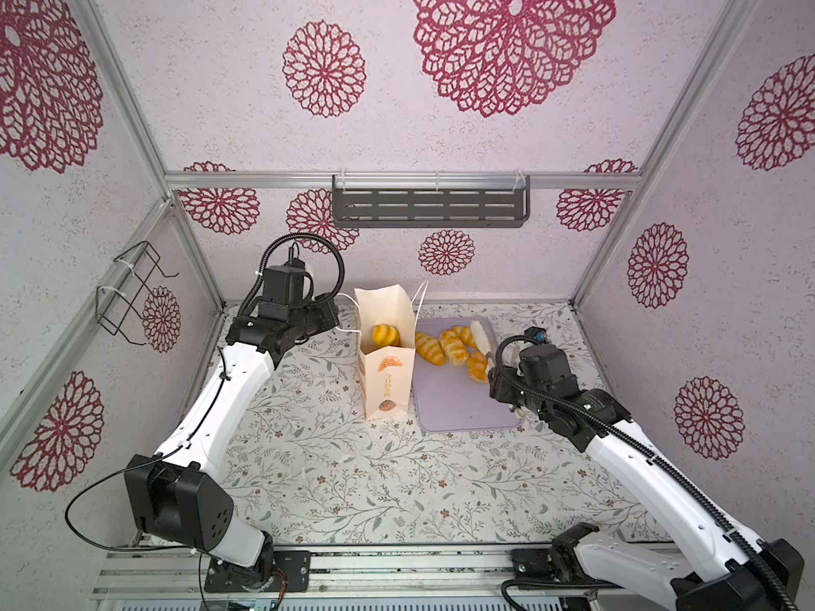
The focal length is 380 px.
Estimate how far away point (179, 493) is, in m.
0.41
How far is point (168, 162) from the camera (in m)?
0.92
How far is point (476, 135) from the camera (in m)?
0.88
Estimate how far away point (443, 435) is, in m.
0.95
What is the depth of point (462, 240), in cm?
111.7
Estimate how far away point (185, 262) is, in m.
1.10
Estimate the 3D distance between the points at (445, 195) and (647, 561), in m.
0.82
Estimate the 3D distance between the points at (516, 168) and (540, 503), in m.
0.80
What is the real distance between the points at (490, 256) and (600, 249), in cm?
31.2
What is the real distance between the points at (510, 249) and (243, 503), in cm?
98.8
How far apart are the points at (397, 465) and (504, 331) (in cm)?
54.1
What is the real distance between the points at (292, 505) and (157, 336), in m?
0.54
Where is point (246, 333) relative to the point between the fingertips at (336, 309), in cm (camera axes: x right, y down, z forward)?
-10.0, 5.5, -25.9
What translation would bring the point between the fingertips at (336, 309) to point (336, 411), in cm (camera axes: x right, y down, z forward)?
-2.3, 25.2, 18.3
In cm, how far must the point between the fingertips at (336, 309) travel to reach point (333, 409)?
31.4
